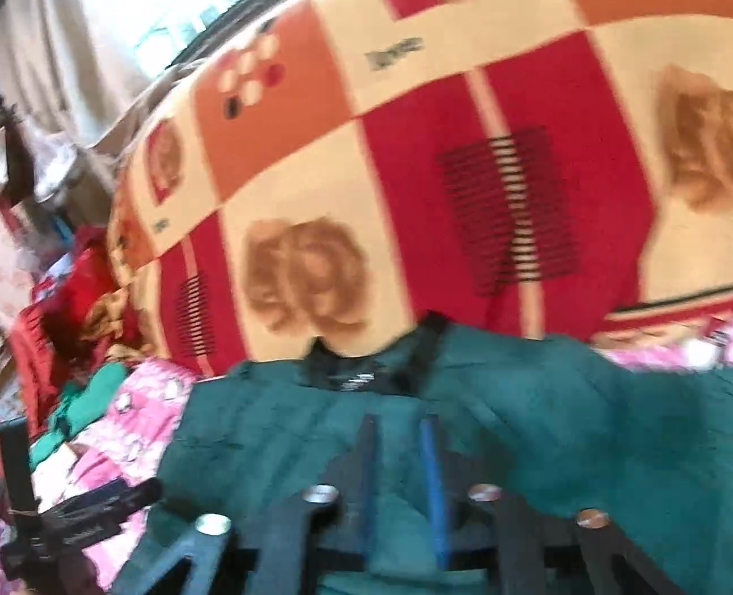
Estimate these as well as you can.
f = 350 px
Relative to the camera, the spot at pixel x=488, y=498 sits at a depth of 66 mm.
The camera is separated from the spot at pixel x=419, y=186 by 329 mm.
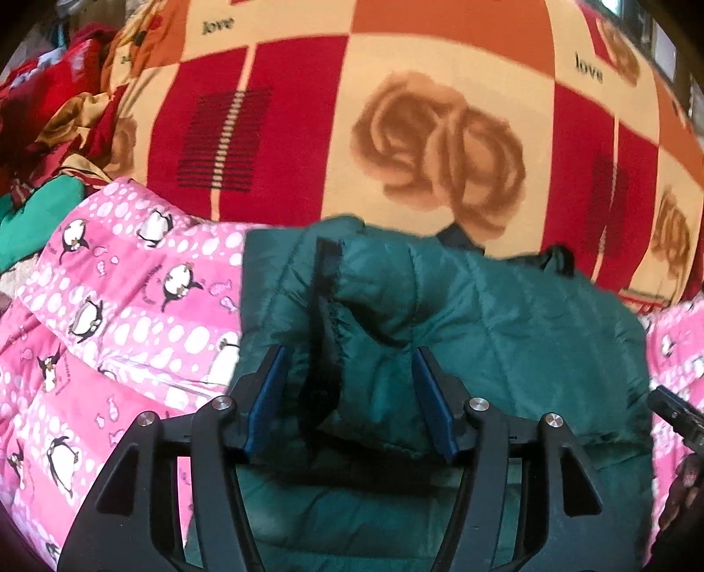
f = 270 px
Relative to the camera, the spot at pixel x=285, y=368 sits at a depth of 110 mm.
The camera is separated from the spot at pixel x=534, y=102 by 208 mm.
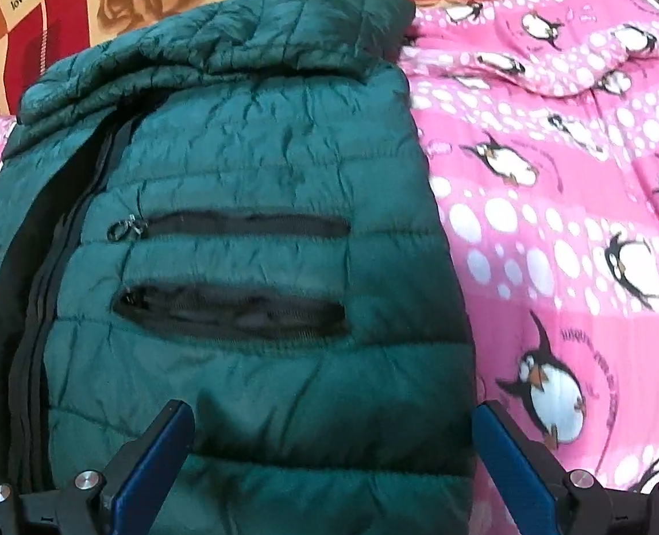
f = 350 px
Relative to the camera, the spot at pixel x=593, y=94 sits at a depth of 257 mm.
The camera is separated from the spot at pixel x=223, y=294 by 144 mm.
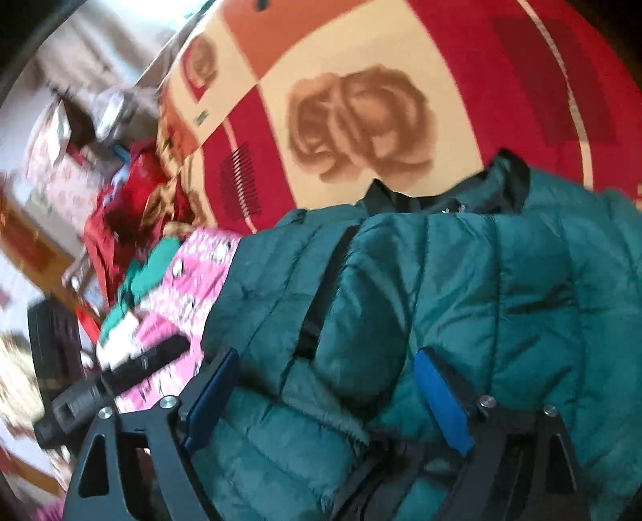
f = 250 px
Relative to the camera, the spot at pixel x=436, y=139 sits at a depth of 201 mm.
The camera is separated from the spot at pixel x=442, y=229 by 134 mm.
